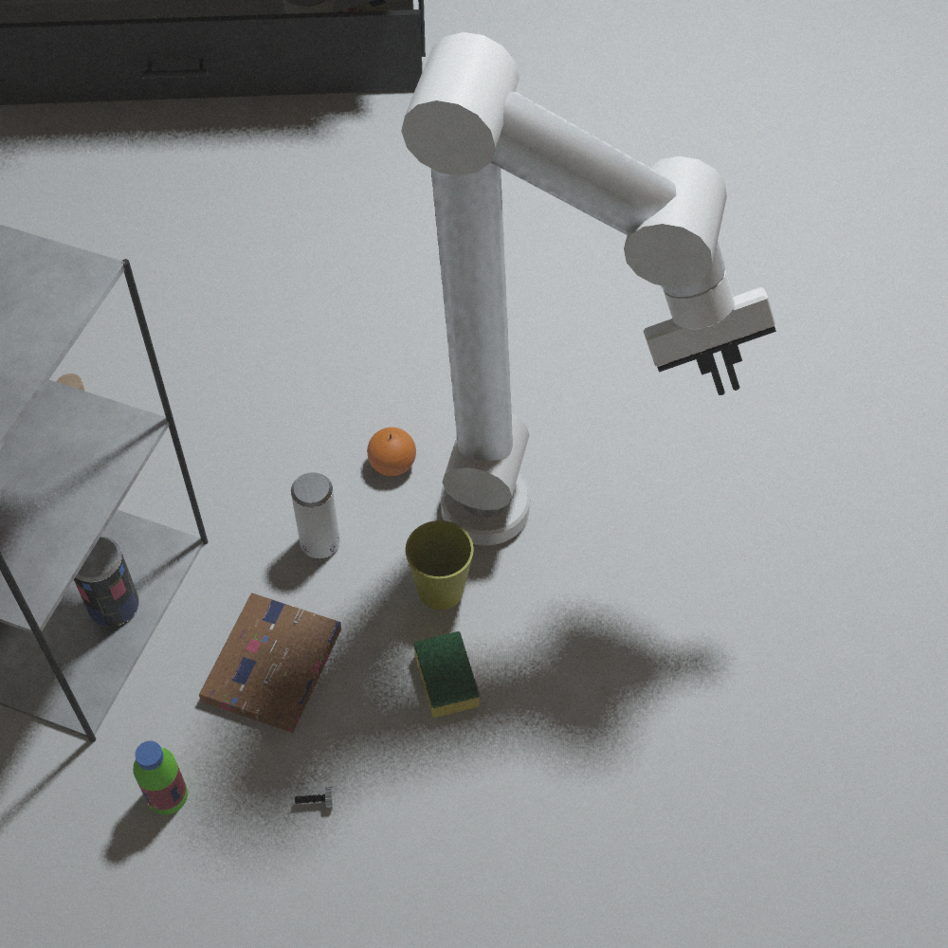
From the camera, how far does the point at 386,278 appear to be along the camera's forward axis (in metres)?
2.206

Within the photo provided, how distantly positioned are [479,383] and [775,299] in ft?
2.263

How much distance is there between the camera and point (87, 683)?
181.0 centimetres

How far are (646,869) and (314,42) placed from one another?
1410 mm

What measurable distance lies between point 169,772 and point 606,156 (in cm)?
84.2

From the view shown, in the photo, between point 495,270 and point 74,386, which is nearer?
point 495,270

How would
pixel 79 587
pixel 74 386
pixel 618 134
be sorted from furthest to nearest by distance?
1. pixel 618 134
2. pixel 74 386
3. pixel 79 587

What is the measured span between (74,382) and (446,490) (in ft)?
1.945

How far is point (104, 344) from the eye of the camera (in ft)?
6.989

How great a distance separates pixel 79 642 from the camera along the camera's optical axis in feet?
6.048

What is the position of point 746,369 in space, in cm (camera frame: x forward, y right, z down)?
(210.9, 39.8, -15.3)

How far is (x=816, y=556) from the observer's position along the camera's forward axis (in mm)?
1930

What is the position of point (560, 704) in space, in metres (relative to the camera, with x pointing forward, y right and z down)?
(1.806, 0.108, 0.288)

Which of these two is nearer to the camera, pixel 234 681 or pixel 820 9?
pixel 234 681

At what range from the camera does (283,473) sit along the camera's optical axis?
6.567 feet

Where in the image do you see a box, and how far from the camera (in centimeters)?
[271, 662], 181.5 centimeters

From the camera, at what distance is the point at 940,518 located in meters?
1.964

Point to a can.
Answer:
[316,515]

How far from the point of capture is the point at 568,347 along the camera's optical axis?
213.1 centimetres
